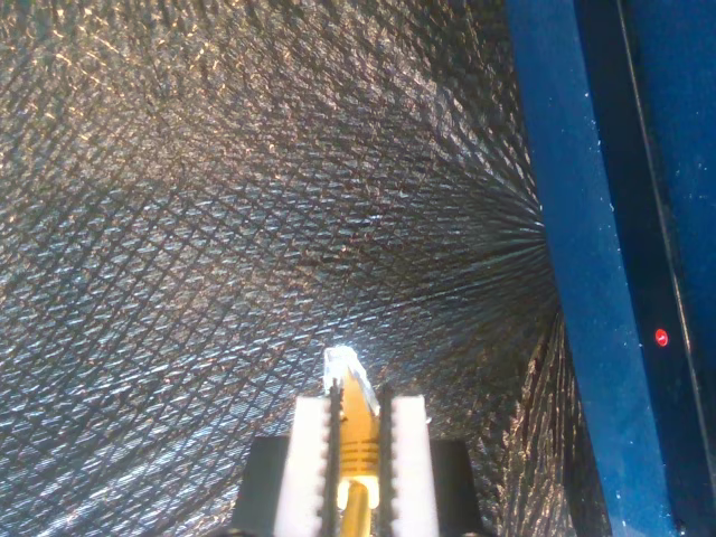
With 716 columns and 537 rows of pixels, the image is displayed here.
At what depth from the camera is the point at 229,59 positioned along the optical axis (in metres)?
0.36

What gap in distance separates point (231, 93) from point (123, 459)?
7.46 inches

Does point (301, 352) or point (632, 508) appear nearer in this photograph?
point (301, 352)

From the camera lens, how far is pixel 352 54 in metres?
0.37

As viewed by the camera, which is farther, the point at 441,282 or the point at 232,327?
the point at 441,282

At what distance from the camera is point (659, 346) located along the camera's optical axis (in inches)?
17.41

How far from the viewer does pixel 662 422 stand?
1.467 feet

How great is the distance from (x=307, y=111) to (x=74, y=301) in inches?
5.98

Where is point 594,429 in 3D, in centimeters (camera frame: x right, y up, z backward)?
(14.8, -10.5, -44.4)

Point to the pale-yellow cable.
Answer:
(356, 415)

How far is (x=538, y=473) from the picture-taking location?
37.7 cm

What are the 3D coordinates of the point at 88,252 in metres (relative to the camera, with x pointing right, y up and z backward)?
(-0.134, 0.007, -0.331)

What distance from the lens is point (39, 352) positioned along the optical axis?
0.32m

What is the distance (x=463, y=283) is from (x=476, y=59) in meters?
0.13

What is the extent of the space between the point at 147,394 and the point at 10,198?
11.2 cm

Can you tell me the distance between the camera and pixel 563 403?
39.1cm

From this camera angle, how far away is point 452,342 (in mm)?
379

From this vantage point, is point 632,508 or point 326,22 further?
point 632,508
